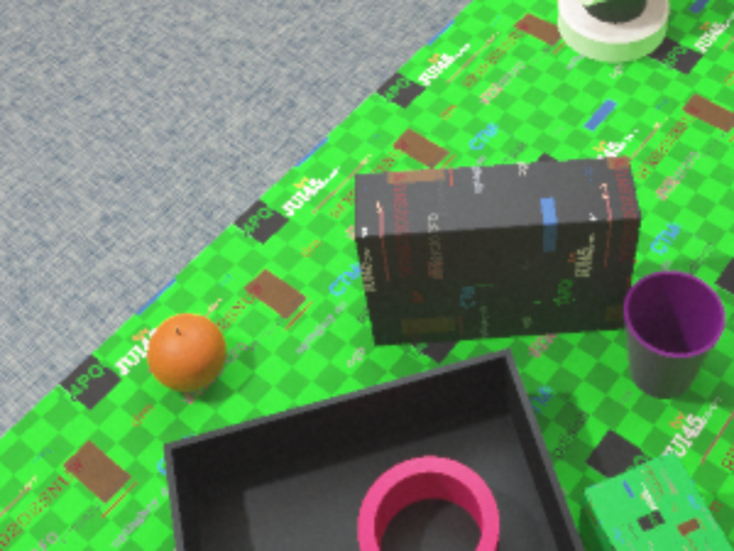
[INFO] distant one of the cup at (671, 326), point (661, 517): cup at (671, 326)
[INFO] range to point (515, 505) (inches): 32.7
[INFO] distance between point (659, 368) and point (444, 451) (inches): 7.0
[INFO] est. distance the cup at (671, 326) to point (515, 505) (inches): 7.5
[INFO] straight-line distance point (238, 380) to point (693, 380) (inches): 14.4
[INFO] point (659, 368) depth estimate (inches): 32.1
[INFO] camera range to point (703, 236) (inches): 37.3
